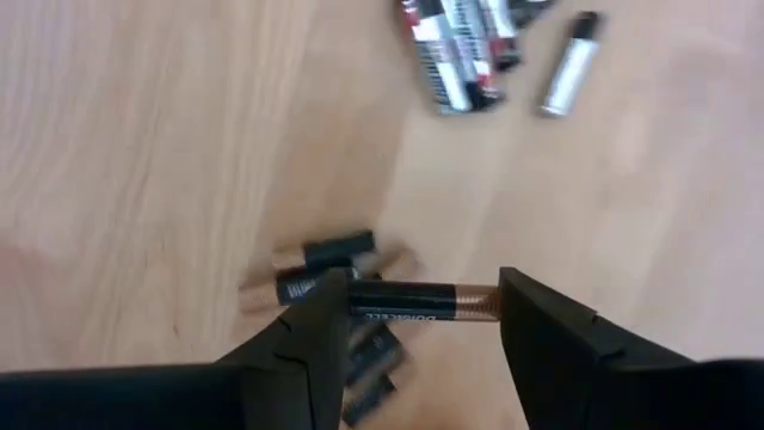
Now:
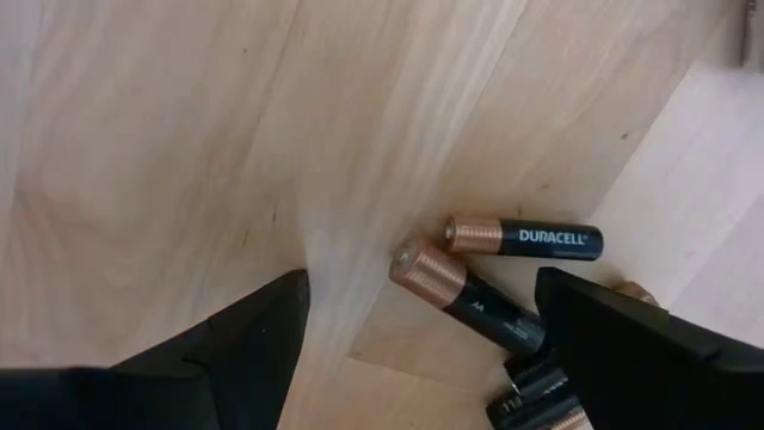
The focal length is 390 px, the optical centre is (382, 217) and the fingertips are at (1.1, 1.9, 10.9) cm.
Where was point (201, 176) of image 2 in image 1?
[111, 229]
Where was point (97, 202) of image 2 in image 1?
[50, 240]
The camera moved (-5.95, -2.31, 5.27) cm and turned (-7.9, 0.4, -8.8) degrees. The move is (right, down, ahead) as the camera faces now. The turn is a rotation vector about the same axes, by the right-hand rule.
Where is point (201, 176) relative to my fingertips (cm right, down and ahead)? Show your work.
In image 1: (111, 229)
Lens distortion: small
With the camera's turn undone = (111, 229) rotated by (7.9, -0.4, 8.8) degrees = (109, 132)
Disparity in x = 109 - 201 = -92 px
Pixels from centre = 109 - 382 = -273 px
Depth = (focal length × move right - pixels from centre × move ahead) / disparity = (390 × (-5.95) - (-273) × 5.27) / (-92) = (-2320.5 - (-1438.71)) / (-92) = -881.79 / (-92) = 9.6 cm
Right of the camera = (x - centre x) × depth / focal length = (201 - 382) × 9.6 / 390 = -4.5 cm
Down from the camera = (y - centre y) × depth / focal length = (176 - 217) × 9.6 / 390 = -1.0 cm
From the fingertips = (right, down, depth) - fingertips = (-4.5, -1.0, 9.6) - (1.1, 1.9, 10.9) = (-5.6, -2.9, -1.3) cm
Would closing now pinch that exact spot? no
